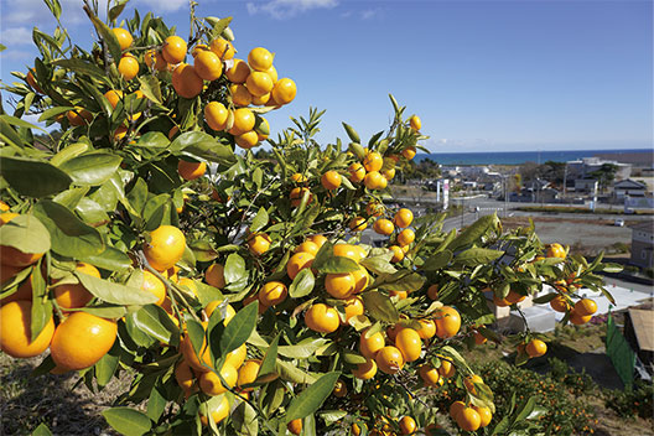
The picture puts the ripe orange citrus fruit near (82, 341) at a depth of 0.384 meters.
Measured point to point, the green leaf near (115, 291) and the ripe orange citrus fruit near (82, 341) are 0.054 meters apart.
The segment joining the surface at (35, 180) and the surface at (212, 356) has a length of 0.220 meters.
